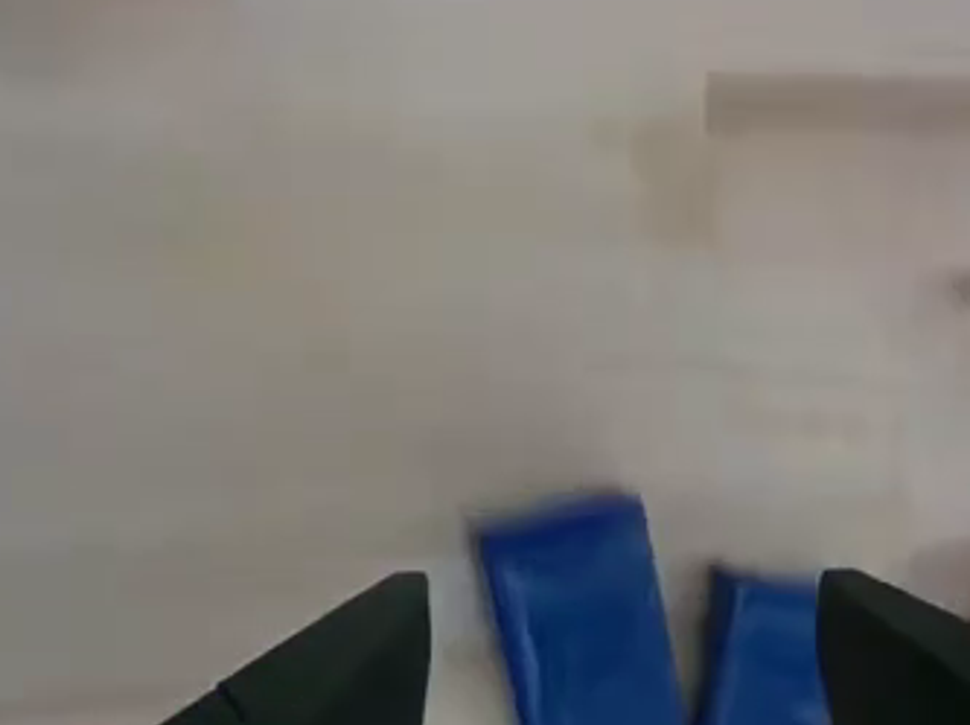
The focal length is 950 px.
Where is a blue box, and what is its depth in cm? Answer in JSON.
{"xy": [566, 557], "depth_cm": 18.7}
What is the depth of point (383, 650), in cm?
8.3
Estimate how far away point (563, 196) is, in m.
0.196
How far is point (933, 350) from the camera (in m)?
0.219
